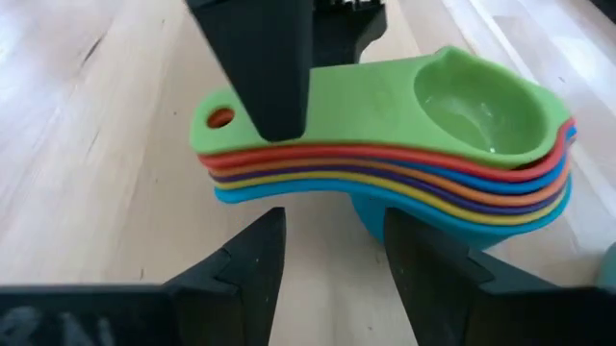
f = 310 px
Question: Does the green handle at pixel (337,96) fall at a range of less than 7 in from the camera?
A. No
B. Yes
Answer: B.

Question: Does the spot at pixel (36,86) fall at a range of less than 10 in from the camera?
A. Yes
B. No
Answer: A.

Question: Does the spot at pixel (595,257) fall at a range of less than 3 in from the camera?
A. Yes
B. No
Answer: B.

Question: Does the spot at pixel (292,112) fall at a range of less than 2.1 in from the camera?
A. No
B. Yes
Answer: A.

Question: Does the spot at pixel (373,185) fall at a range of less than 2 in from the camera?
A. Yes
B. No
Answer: B.

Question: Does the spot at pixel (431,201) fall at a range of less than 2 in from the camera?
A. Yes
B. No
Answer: B.

